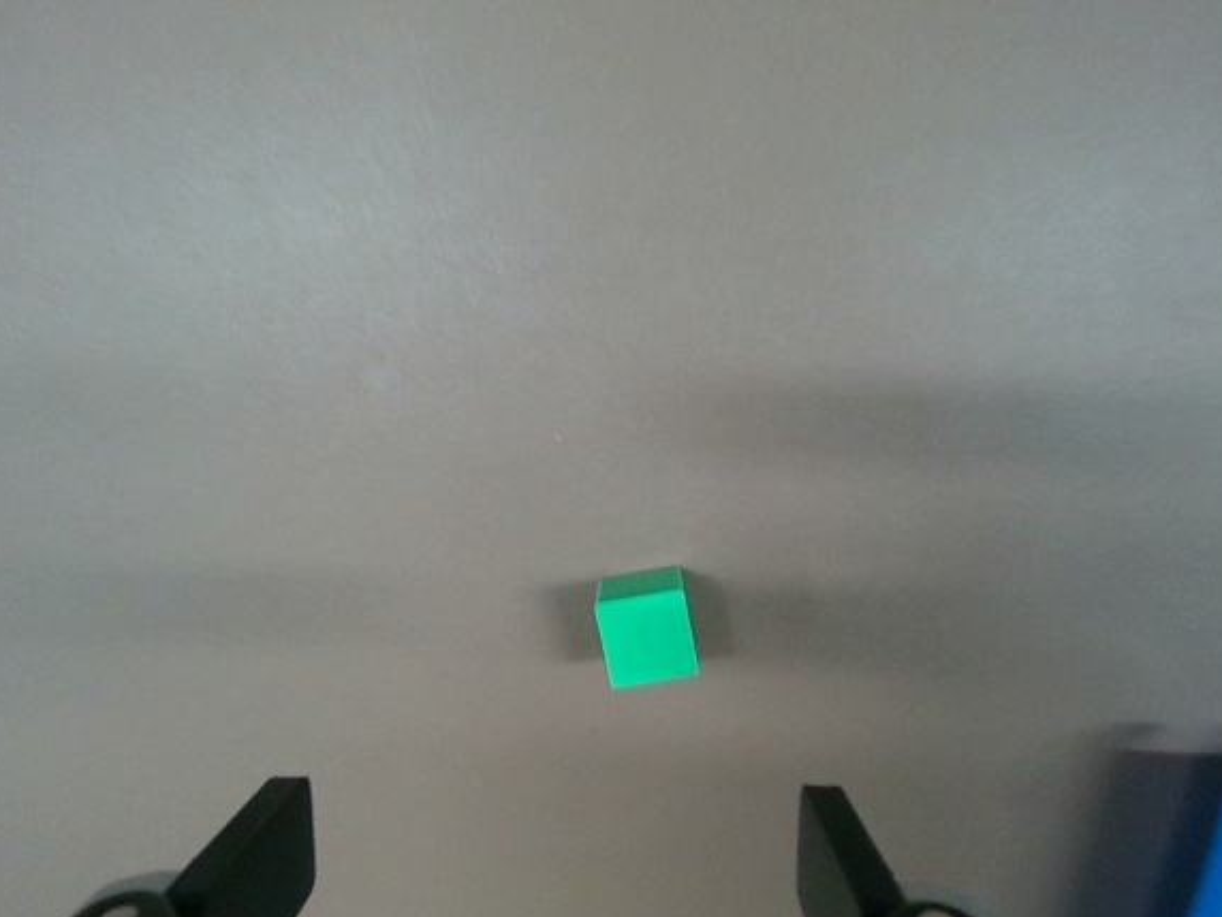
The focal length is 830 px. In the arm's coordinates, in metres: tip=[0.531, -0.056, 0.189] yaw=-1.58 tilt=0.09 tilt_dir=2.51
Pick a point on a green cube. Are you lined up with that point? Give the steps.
Green cube: pixel (641, 608)
Where the gripper would land: (602, 623)
Offset right in the picture ~ 0.015 m
Offset up in the picture ~ 0.006 m
Picture right, in the arm's axes = (cos(yaw), sin(yaw)) = (cos(-1.58), sin(-1.58)) = (-0.009, -1.000)
Picture up, in the arm's axes = (-sin(yaw), cos(yaw)) = (1.000, -0.009)
Move = offset right * picture right + offset up * picture up = 0.015 * (-0.009, -1.000) + 0.006 * (1.000, -0.009) = (0.006, -0.015) m
New position = tip + move = (0.531, -0.056) + (0.006, -0.015) = (0.537, -0.071) m
Length of the move = sqrt(0.006**2 + (-0.015)**2) = 0.016 m
Lined up (within 0.02 m)? 0.016 < 0.02, so yes
